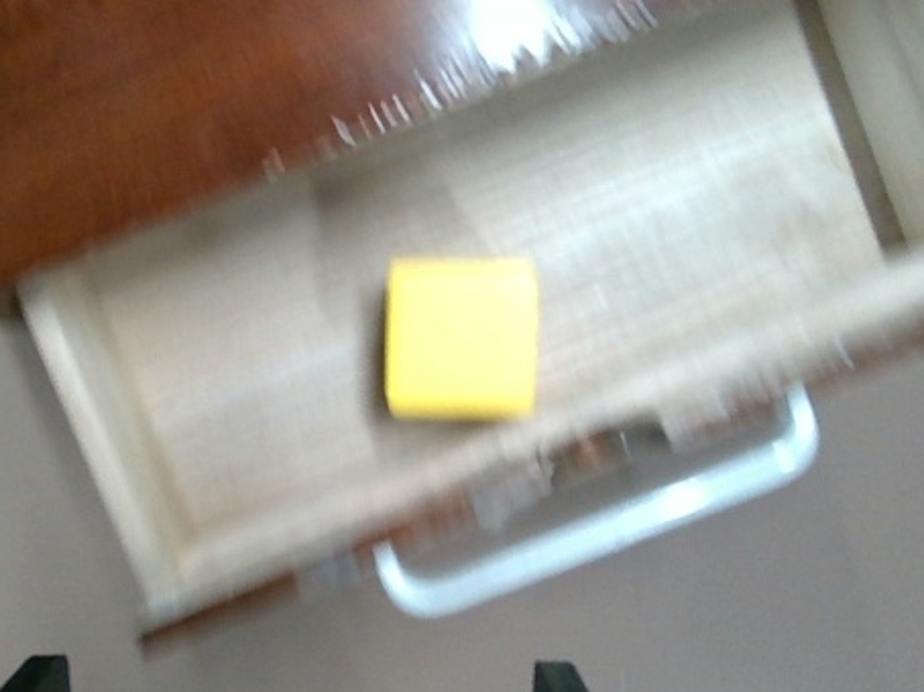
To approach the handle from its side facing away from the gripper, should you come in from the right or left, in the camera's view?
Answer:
right
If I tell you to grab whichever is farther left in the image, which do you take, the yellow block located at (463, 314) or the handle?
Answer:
the yellow block
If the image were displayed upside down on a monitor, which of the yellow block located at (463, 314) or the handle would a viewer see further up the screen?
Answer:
the handle
